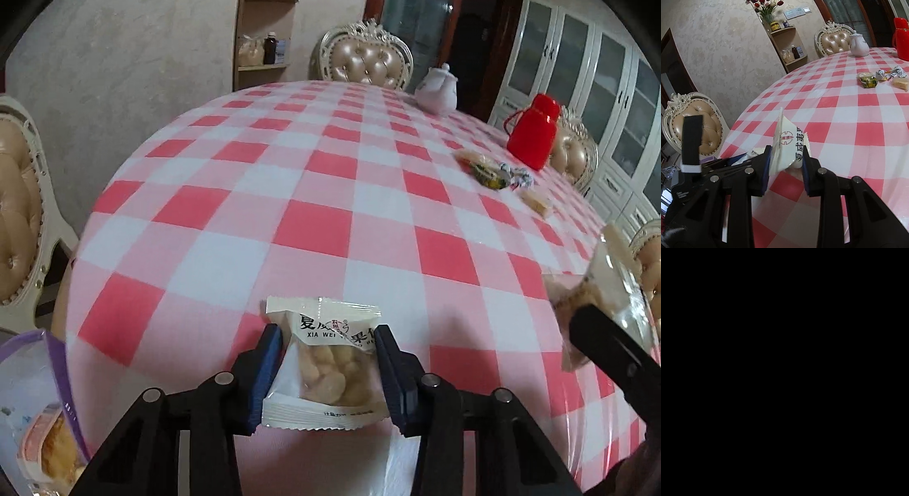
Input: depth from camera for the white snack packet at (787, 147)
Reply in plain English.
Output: The image puts the white snack packet at (787, 147) at a depth of 11.3 centimetres.
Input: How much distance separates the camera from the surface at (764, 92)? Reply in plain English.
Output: The camera sees the surface at (764, 92) at a depth of 62.0 centimetres.
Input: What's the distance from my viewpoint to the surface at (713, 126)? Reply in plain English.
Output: Looking through the camera, the surface at (713, 126) is about 74.3 centimetres away.
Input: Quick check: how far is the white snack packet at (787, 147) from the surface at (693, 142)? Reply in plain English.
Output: The distance separating the white snack packet at (787, 147) and the surface at (693, 142) is roughly 11.1 centimetres.
